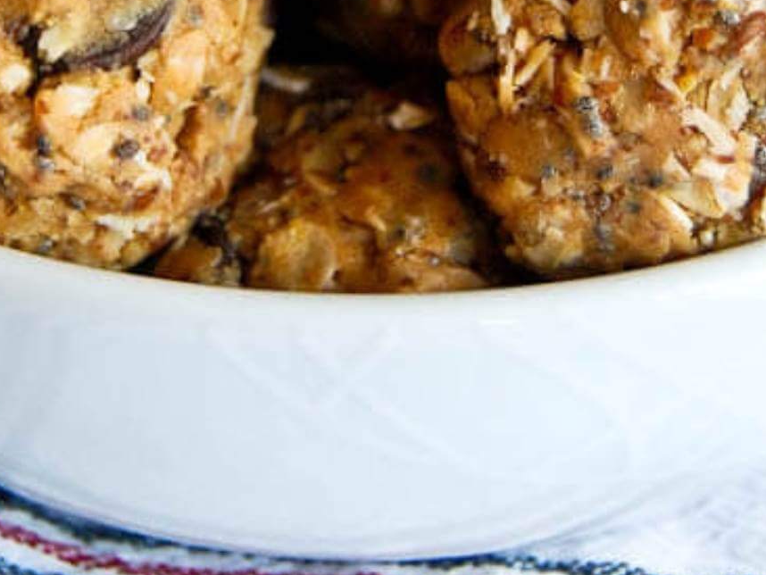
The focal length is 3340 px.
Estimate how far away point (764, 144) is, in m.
0.262
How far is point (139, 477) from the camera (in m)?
0.277
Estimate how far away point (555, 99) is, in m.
0.264
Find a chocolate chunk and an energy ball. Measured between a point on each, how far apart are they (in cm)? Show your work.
Chocolate chunk: pixel (120, 43), depth ≈ 26.7 cm
Energy ball: pixel (37, 37), depth ≈ 26.6 cm
Difference across the image ≈ 0.6 cm
Depth difference = 26.7 - 26.6 = 0.1 cm
Straight-line distance = √(difference across the image² + depth difference²) = √(0.6² + 0.1²) = 0.6 cm
